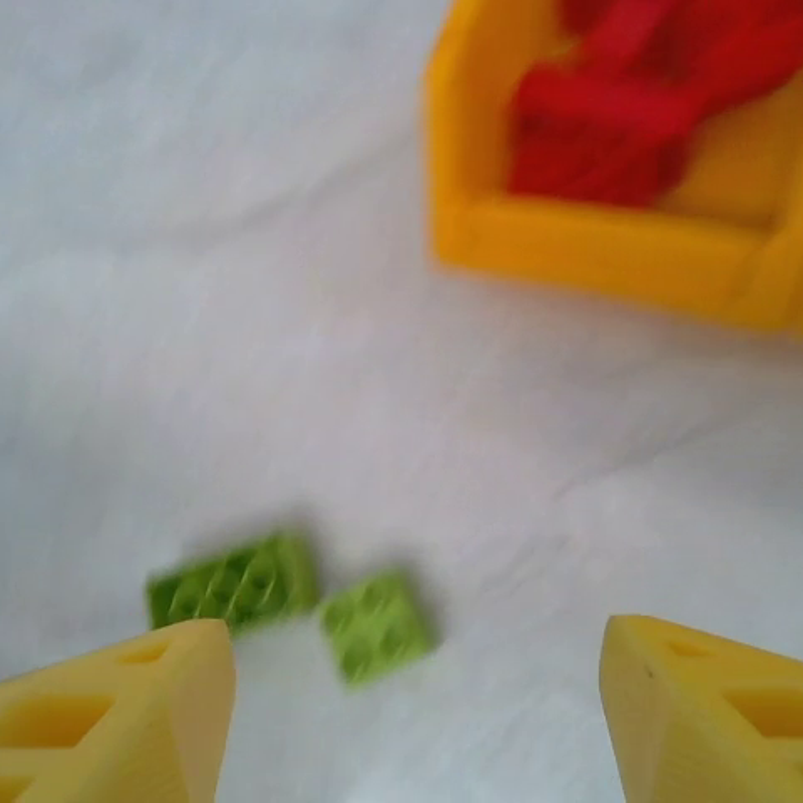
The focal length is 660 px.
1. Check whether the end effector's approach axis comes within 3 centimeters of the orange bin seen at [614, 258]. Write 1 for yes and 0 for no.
0
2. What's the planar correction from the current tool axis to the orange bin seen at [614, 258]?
right by 6.5 centimeters; up by 2.1 centimeters
